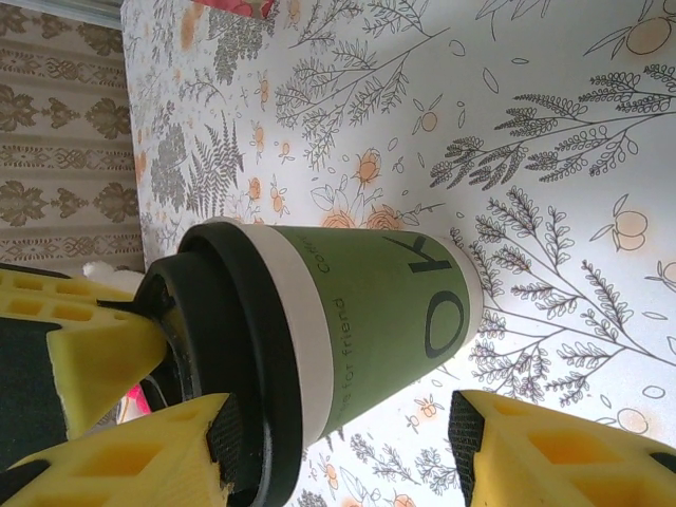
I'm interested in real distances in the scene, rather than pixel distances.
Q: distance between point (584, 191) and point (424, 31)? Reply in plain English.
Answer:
110 millimeters
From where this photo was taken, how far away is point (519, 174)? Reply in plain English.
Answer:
Close to 169 millimeters.
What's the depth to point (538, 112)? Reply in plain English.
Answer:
Somewhere near 160 millimeters.
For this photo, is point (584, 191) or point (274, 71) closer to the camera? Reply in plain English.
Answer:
Should be point (584, 191).
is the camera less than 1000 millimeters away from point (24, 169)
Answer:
Yes.
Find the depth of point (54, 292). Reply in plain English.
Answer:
Roughly 135 millimeters.
